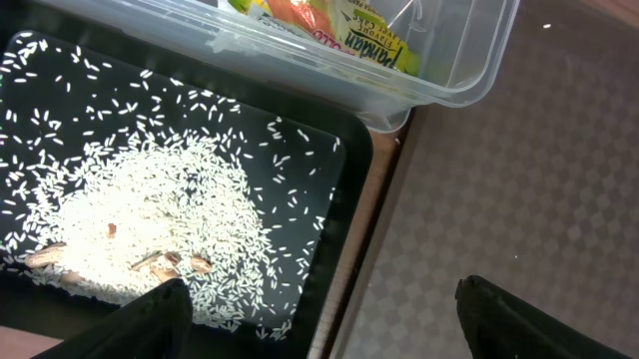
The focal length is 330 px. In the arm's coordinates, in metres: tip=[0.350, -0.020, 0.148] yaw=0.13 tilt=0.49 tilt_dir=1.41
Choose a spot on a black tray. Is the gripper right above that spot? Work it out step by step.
Black tray: pixel (41, 310)
Spot straight below the gripper: (290, 227)
Error right in the picture ~ -0.167 m
Error up in the picture ~ -0.055 m
Picture right, in the arm's axes = (cos(yaw), sin(yaw)) = (cos(0.13), sin(0.13)) = (0.992, 0.130)
Picture up, in the arm's axes = (-sin(yaw), cos(yaw)) = (-0.130, 0.992)
Move = error right * picture right + error up * picture up = -0.167 * (0.992, 0.130) + (-0.055) * (-0.130, 0.992) = (-0.159, -0.076) m
Goal = tip + move = (0.350, -0.020) + (-0.159, -0.076) = (0.191, -0.096) m
Length of the move = sqrt((-0.159)**2 + (-0.076)**2) = 0.176 m
Lined up (within 0.02 m)? 0.176 >= 0.02, so no
